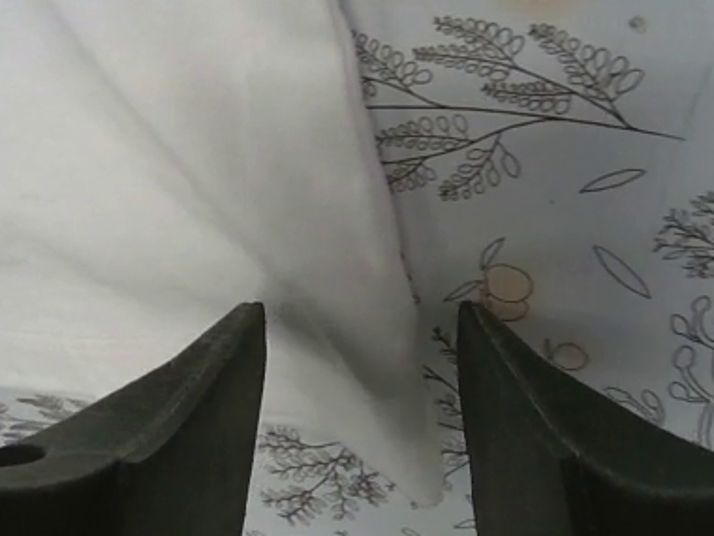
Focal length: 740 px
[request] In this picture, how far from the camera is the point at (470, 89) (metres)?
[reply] around 0.12 m
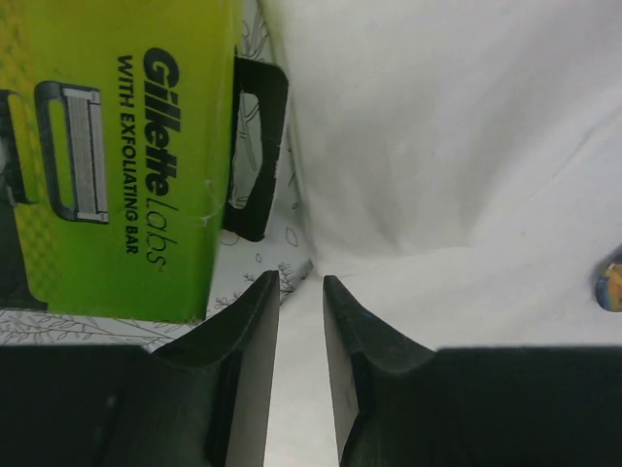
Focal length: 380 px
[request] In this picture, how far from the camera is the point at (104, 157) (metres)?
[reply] around 0.09 m
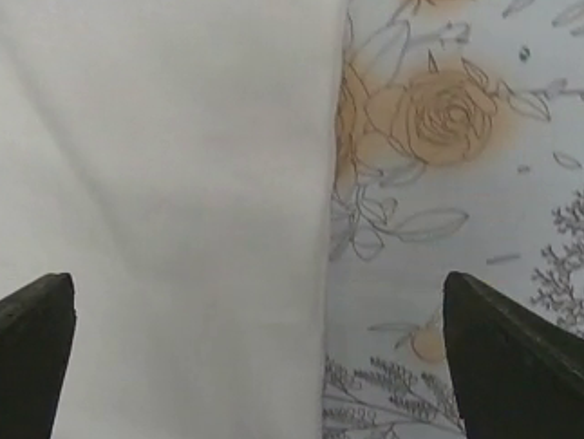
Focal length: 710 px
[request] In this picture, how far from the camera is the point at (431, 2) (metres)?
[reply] around 0.19 m
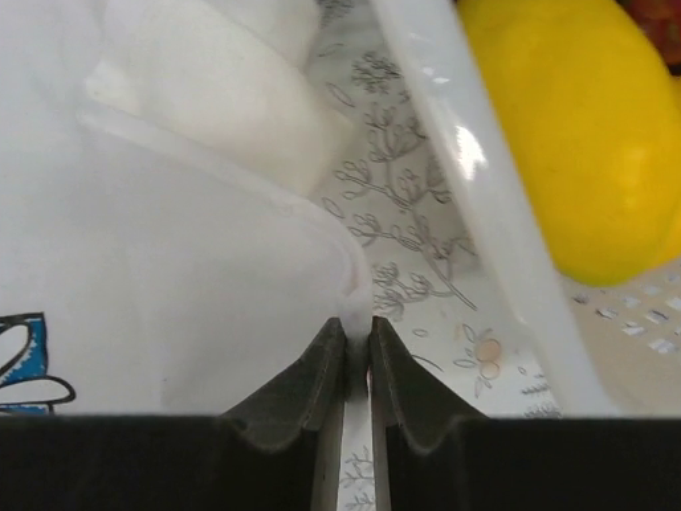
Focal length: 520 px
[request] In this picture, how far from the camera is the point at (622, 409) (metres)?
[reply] around 0.14 m
